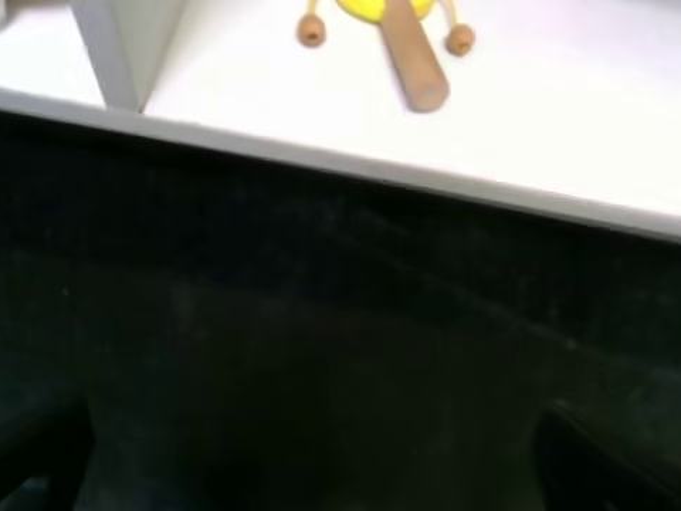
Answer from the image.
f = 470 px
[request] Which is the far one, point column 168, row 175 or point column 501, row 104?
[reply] point column 168, row 175
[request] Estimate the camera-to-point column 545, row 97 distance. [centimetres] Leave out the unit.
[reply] 21.0
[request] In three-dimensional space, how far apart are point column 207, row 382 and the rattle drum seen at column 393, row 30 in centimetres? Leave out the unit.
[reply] 17.8
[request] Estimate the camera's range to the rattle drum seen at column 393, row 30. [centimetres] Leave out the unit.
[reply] 19.7
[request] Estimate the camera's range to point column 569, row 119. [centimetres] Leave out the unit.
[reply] 20.8
